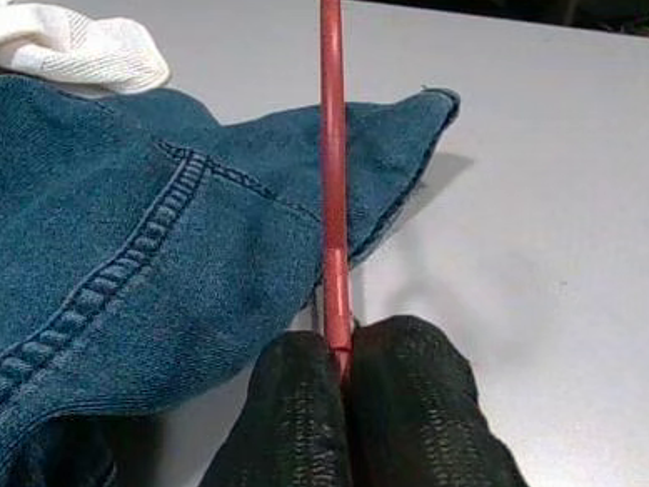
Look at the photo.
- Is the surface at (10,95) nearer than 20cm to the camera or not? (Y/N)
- N.
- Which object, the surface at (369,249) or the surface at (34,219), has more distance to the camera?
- The surface at (369,249) is more distant.
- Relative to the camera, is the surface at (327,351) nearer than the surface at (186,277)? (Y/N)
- Y.
